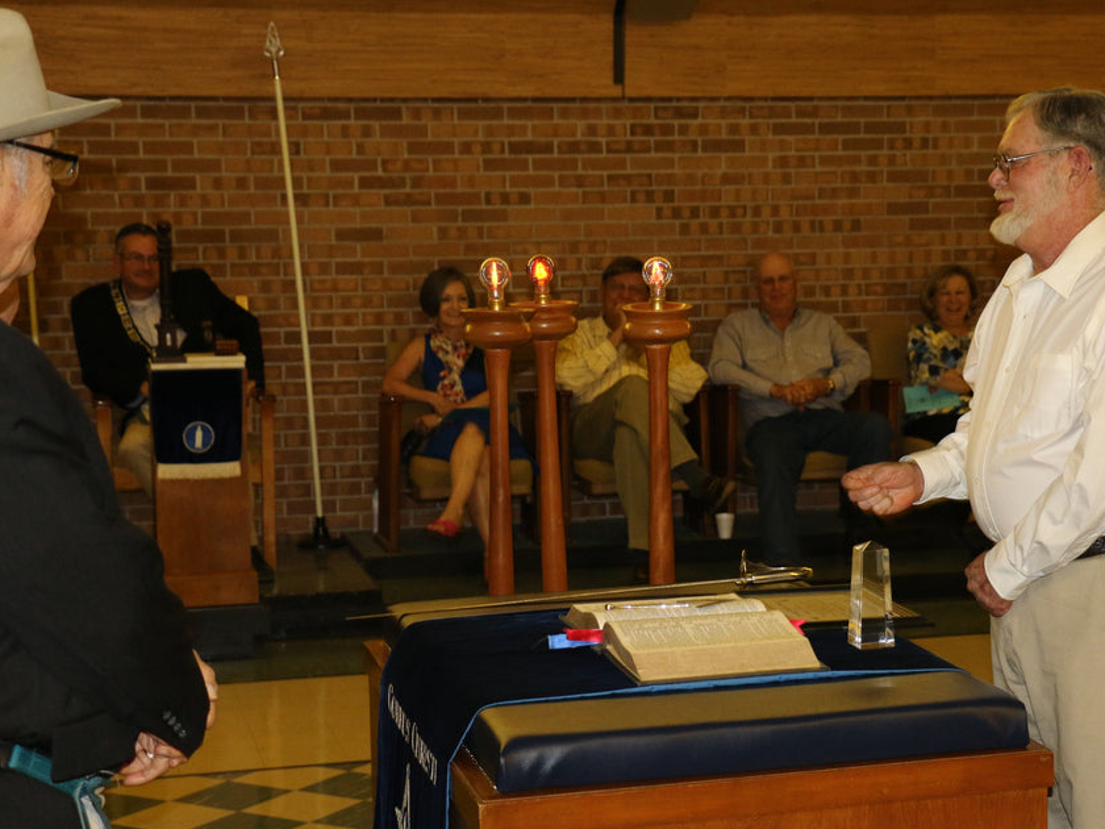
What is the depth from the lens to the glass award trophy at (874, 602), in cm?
251.0
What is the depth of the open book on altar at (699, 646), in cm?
227.9
